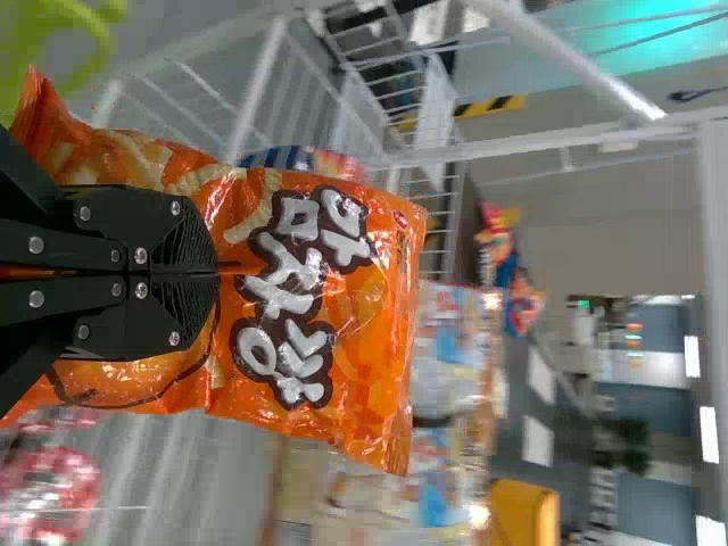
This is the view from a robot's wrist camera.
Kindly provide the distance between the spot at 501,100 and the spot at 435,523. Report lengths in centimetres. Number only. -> 208.3
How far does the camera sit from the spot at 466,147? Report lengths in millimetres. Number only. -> 561
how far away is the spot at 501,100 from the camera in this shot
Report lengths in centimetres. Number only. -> 209.7
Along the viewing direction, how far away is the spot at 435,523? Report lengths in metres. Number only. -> 0.364
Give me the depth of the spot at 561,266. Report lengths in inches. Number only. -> 80.2
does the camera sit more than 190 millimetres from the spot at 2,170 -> No
